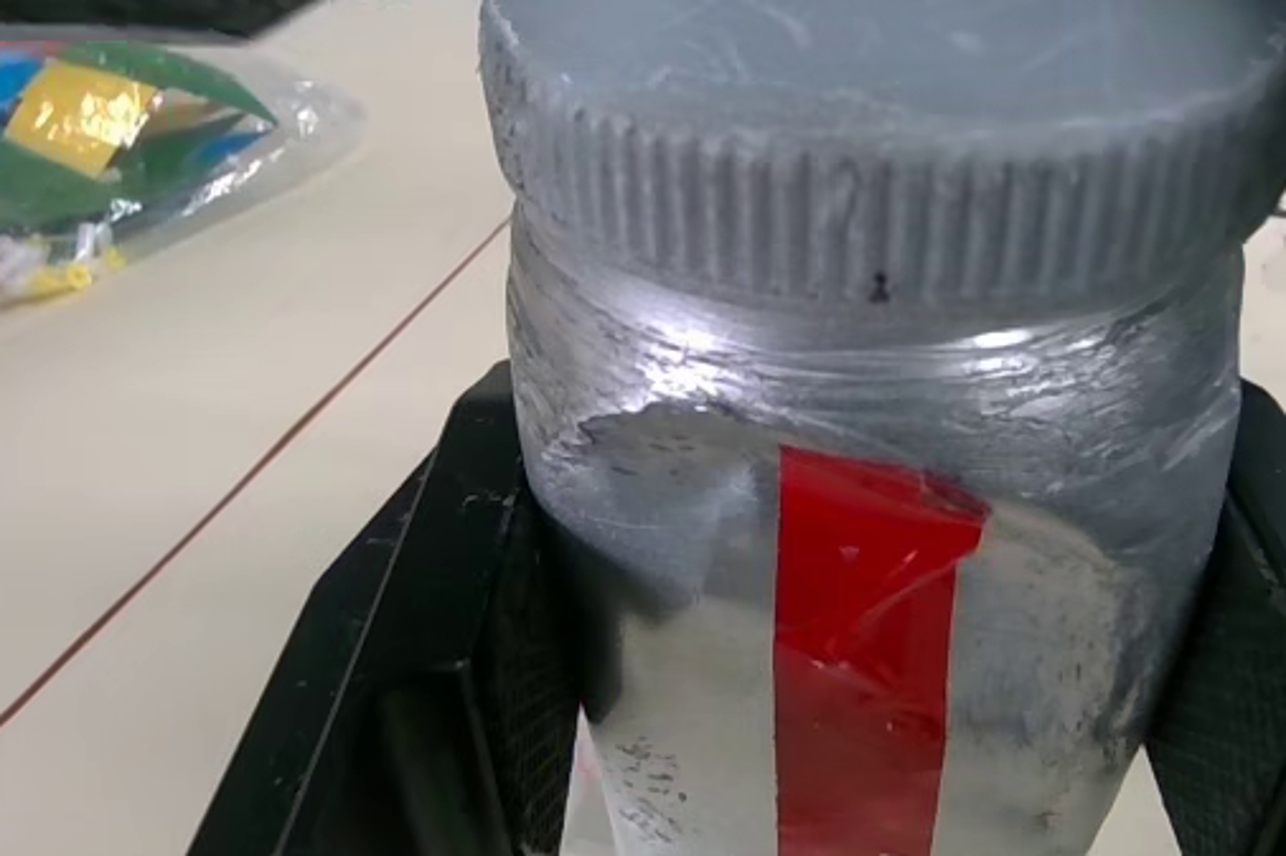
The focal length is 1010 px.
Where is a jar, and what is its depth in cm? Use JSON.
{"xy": [926, 400], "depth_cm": 5.4}
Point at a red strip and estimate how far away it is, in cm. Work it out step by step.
Pixel: (875, 539)
Endpoints: (775, 671), (945, 678)
Apparent span = sqrt((945 - 775)^2 + (678 - 671)^2) = 170 px
Real span ≈ 1.0 cm
Distance = focal length * real span / apparent span = 1010 * 1.0 / 170 = 5.9 cm
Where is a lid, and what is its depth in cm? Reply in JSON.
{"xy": [756, 19], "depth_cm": 5.9}
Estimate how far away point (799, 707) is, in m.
0.064
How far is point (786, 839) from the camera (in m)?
0.072
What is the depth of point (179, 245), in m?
0.410
